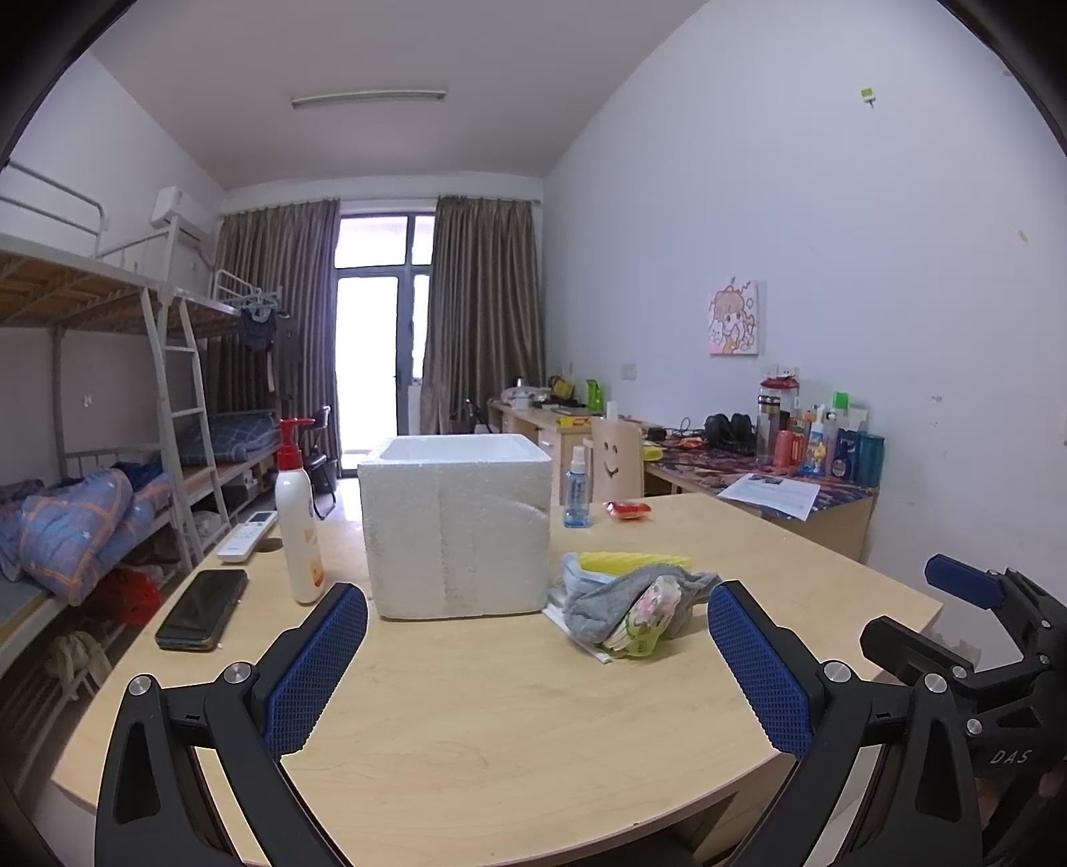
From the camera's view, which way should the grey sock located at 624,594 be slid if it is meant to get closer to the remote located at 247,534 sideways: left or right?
left
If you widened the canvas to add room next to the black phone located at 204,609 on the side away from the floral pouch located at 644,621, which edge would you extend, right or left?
left
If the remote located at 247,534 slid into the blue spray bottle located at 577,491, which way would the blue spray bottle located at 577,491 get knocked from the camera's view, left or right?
right
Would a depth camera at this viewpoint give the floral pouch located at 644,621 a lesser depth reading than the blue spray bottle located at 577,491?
yes
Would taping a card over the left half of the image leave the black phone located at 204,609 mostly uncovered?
no
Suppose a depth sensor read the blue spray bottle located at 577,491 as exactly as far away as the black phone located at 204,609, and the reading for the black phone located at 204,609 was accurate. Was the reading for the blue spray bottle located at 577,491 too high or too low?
too low
